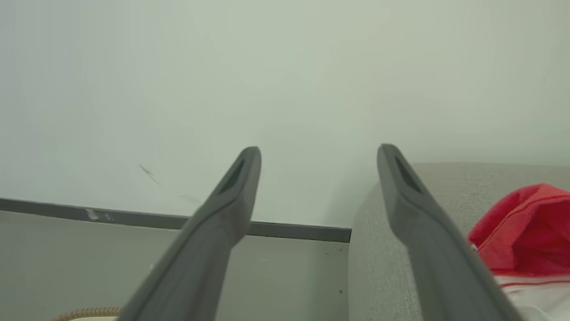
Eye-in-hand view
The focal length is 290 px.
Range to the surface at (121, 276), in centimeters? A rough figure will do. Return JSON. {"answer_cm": 66}
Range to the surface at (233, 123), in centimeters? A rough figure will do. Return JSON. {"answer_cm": 55}
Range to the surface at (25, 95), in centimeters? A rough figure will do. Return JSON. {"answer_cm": 60}
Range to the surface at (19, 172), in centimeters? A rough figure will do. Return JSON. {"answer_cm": 74}
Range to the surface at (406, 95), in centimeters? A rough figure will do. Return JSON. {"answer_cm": 46}
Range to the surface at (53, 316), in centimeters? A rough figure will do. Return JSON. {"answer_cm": 59}
